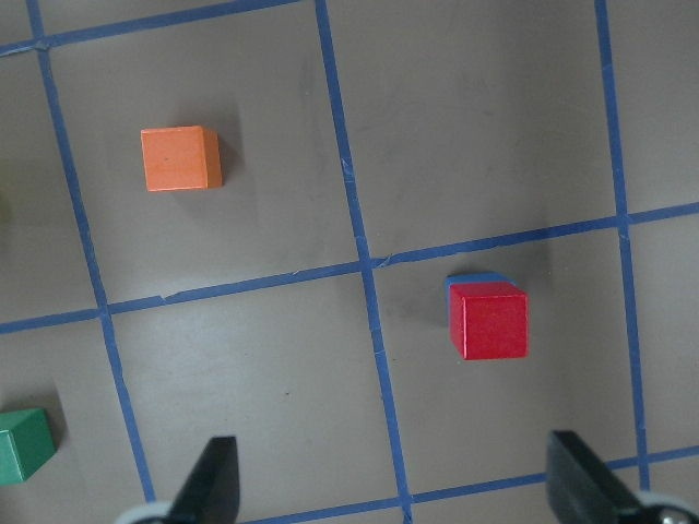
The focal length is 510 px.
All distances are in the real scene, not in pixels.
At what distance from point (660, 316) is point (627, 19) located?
268 millimetres

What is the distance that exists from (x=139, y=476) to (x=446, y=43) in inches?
19.51

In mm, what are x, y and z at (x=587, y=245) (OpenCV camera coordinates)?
(215, -16, 465)

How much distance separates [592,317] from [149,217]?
418 millimetres

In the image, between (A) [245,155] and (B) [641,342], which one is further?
(B) [641,342]

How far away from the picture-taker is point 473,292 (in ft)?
1.288

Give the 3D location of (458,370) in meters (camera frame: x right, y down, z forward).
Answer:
(0.101, 0.103, 0.483)

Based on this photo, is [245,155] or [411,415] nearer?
[245,155]

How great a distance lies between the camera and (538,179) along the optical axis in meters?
0.455

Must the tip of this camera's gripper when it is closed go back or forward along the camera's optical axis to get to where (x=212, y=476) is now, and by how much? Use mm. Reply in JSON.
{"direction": "back", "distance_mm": 38}

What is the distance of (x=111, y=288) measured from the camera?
0.467m

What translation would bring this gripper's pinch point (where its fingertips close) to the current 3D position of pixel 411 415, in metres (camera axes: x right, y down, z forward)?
(0.045, 0.090, 0.329)

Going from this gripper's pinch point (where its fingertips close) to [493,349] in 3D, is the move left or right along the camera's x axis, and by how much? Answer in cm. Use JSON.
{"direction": "right", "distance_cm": 9.4}

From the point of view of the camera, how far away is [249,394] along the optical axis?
1.588 feet

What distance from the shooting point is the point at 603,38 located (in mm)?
437

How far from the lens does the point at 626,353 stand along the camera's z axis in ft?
1.578

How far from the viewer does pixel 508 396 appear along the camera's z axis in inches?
19.17

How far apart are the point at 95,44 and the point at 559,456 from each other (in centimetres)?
47.2

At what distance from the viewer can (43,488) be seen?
19.57 inches

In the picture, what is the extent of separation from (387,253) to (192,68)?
9.23 inches

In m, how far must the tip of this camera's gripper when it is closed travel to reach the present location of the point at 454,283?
0.288

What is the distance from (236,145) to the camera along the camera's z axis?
44.8cm

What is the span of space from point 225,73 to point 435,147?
19.3cm

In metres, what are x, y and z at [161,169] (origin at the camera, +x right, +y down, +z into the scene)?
(-0.151, -0.073, 0.404)
